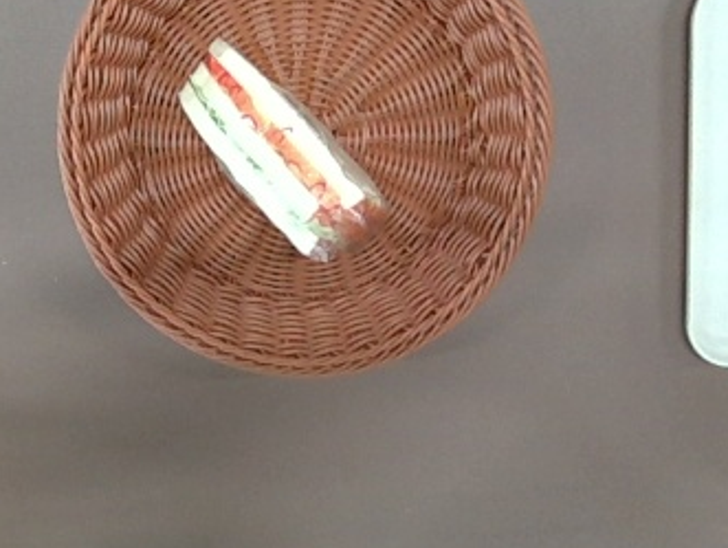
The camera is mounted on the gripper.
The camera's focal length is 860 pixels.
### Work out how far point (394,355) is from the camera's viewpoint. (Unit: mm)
548mm.

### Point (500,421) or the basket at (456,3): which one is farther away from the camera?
Point (500,421).

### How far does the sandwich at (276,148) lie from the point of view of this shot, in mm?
465mm.

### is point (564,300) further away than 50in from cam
No.

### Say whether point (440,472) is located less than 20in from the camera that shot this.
No.

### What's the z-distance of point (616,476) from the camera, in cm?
64cm.

